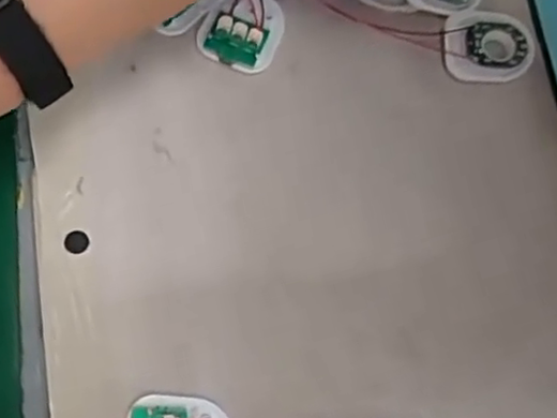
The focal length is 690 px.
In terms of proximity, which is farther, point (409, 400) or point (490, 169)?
point (490, 169)

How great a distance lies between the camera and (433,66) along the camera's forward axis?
456 millimetres

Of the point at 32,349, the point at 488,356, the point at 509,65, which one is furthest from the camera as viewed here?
the point at 509,65

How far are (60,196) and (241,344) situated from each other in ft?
0.443

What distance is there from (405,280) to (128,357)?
0.557 ft

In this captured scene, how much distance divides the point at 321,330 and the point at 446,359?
0.076 m

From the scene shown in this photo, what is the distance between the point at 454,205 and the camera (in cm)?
44.4

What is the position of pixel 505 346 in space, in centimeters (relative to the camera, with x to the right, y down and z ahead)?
(13.4, 8.2, 41.4)

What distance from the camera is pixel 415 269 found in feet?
1.387

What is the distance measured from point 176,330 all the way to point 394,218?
158 millimetres

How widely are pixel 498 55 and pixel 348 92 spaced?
104 millimetres

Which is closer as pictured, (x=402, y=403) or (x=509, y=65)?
(x=402, y=403)

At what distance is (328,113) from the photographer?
452 millimetres

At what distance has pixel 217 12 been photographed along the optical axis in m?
0.449

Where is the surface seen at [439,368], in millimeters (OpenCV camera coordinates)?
(93, 92, 403)

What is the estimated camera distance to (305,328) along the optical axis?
1.284 ft

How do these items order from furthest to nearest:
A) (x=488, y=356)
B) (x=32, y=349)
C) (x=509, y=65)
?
(x=509, y=65)
(x=488, y=356)
(x=32, y=349)

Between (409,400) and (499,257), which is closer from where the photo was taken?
(409,400)

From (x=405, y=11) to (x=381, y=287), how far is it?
18.8cm

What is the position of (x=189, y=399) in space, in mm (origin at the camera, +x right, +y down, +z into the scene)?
(-48, 101, 364)

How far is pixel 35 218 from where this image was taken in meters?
0.391

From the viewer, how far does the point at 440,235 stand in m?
0.437

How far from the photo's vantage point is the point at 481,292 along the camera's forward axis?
42.4 cm
